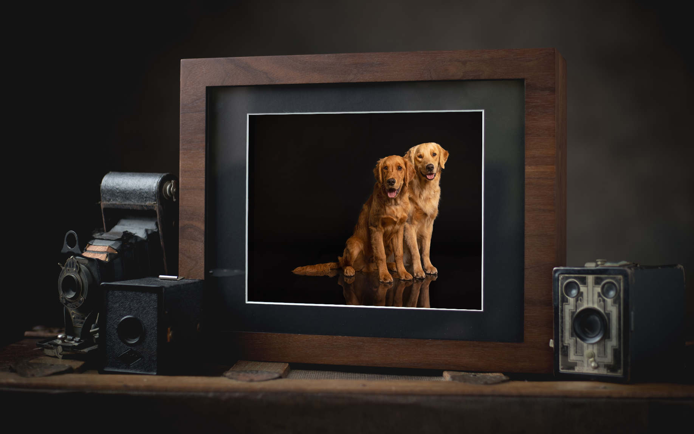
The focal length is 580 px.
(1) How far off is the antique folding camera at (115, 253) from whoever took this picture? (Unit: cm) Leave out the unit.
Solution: 60.3
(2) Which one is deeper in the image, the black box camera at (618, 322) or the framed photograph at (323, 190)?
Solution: framed photograph
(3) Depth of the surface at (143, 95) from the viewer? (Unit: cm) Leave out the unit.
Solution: 77.8
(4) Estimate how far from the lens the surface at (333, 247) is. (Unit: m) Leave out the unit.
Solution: 0.612
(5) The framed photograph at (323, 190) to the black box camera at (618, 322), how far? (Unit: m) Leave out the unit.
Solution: 0.309
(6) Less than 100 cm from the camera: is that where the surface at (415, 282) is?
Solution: yes
